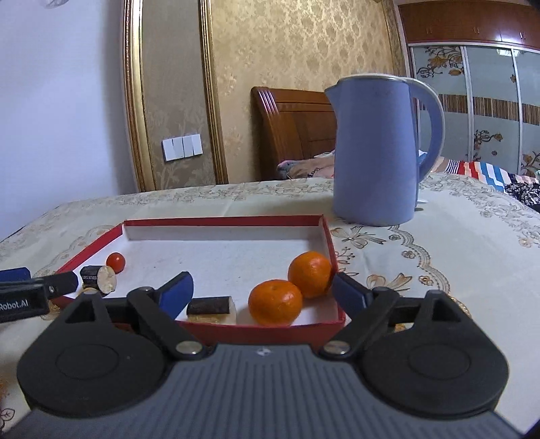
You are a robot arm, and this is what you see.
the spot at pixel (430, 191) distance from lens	478 millimetres
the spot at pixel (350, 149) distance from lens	361 millimetres
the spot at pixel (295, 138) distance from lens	1291 millimetres
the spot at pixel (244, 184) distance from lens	646 millimetres
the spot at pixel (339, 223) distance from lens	375 millimetres
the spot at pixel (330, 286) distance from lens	219 millimetres
